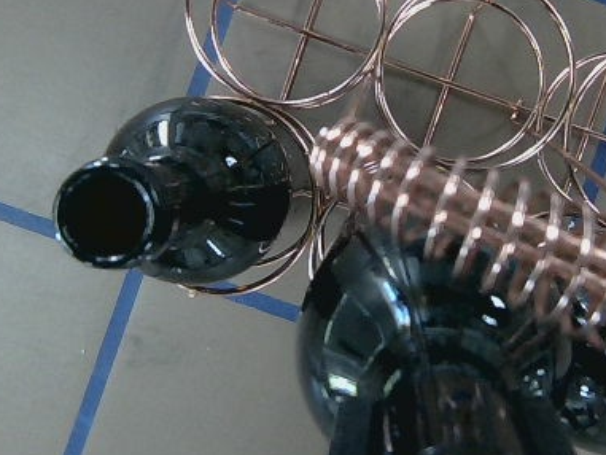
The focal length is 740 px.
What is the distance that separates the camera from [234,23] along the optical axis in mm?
424

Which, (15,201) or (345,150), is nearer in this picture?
(345,150)

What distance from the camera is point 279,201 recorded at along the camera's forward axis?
286mm

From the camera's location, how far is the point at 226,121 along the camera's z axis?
0.934ft

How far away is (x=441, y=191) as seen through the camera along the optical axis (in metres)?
0.113

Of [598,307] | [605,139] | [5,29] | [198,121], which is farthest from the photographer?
[5,29]

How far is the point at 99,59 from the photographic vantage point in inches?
17.16

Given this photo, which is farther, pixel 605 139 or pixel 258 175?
pixel 605 139

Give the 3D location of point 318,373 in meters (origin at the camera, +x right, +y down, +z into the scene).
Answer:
(0.004, 0.036, 0.188)

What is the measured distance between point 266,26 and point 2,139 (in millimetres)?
168

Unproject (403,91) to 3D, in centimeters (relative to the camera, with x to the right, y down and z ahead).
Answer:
(5.8, -7.9, 41.9)

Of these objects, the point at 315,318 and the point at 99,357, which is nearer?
the point at 315,318

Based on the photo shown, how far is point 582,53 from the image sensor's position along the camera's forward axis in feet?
1.324

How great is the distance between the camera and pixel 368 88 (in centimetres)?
41.6

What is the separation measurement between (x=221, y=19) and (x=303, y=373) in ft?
0.921

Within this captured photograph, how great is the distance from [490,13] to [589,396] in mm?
237

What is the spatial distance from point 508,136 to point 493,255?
32.0 cm

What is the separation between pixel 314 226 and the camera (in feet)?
1.309

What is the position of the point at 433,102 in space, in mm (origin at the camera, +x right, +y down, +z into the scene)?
(75, -72, 418)

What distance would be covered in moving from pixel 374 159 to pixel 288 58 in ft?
1.048

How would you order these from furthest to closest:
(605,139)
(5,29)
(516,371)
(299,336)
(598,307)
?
(5,29), (605,139), (299,336), (516,371), (598,307)

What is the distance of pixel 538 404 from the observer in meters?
0.147

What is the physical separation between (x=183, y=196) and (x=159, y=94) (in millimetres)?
242
